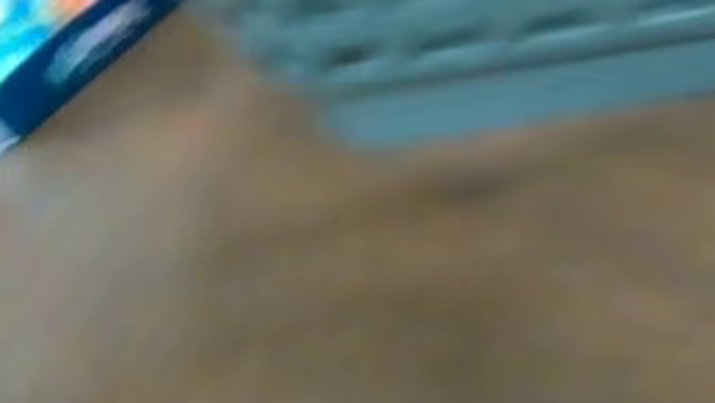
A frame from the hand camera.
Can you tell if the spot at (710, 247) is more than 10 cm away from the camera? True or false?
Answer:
True
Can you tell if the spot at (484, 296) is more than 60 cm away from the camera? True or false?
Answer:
False
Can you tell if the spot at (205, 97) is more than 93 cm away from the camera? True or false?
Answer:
False
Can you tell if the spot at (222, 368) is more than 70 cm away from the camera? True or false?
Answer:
False
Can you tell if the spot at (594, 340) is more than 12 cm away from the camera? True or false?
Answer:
True
